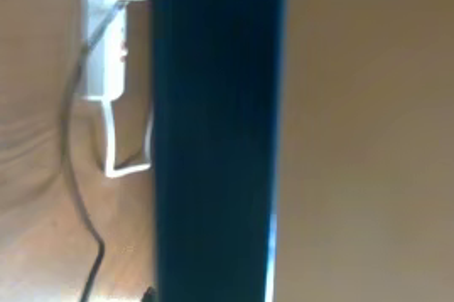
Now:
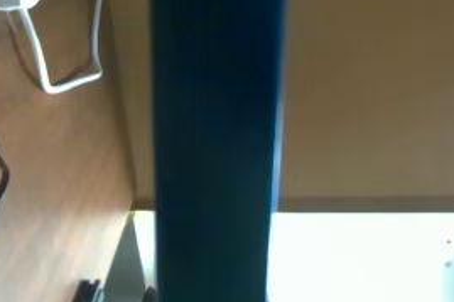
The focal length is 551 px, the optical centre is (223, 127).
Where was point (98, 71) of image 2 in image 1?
[147, 163]
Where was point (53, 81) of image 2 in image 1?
[115, 165]
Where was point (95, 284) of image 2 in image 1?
out of view
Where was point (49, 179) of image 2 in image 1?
[95, 255]
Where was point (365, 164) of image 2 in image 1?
[384, 287]
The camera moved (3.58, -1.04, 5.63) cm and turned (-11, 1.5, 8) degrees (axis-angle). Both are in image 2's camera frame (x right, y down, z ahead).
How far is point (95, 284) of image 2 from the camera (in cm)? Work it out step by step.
Match in image 1: out of view, so can't triangulate
Depth: about 66.6 cm
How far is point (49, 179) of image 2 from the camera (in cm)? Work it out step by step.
Match in image 1: (95, 255)
Lens distortion: small
Corrected for the turn = (95, 255) rotated by (11, -1.5, -8) degrees = (95, 165)
Parallax in x = 95 - 49 = 46 px
Pixels from centre = 95 - 223 = -128 px
Depth = (focal length * move right - pixels from centre * move ahead) / parallax = (551 * 3.58 - (-128) * 5.63) / 46 = (1972.58 - (-720.64)) / 46 = 2693.22 / 46 = 58.5 cm
